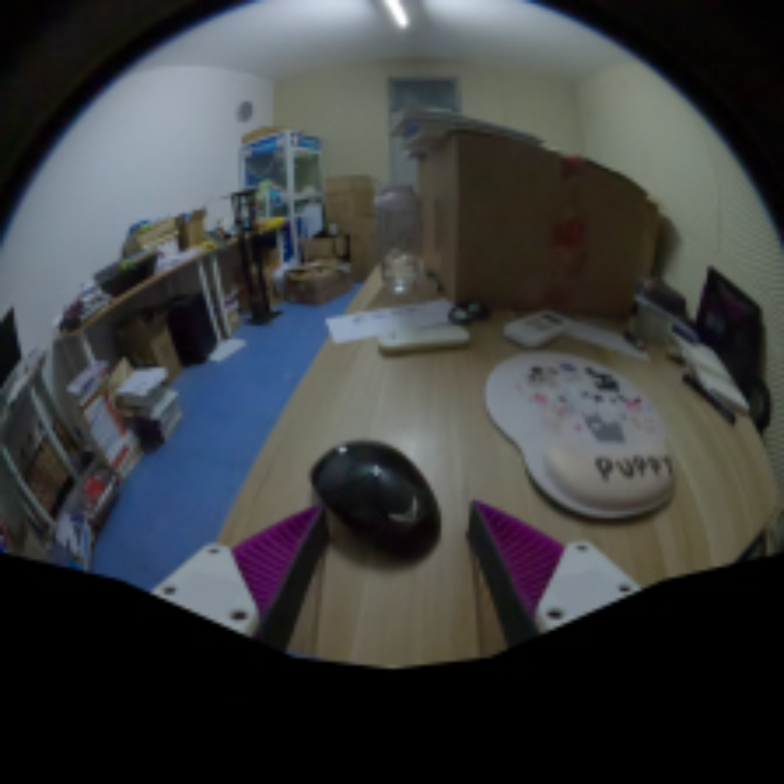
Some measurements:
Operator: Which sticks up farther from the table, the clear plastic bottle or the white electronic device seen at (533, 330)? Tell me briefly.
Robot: The clear plastic bottle is taller.
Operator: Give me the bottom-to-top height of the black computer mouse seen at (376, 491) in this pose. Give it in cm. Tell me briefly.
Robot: I'd say 3.5 centimeters.
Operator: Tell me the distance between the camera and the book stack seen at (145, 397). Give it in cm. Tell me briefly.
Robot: About 109.0 centimeters from the camera.
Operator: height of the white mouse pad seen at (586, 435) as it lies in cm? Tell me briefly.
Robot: Its top is 2.4 centimeters up.
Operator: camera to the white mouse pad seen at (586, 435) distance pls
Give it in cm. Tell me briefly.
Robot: It's 25.3 centimeters away.
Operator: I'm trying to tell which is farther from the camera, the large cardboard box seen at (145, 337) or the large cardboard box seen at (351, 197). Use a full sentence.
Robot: The large cardboard box seen at (351, 197) is the more distant one.
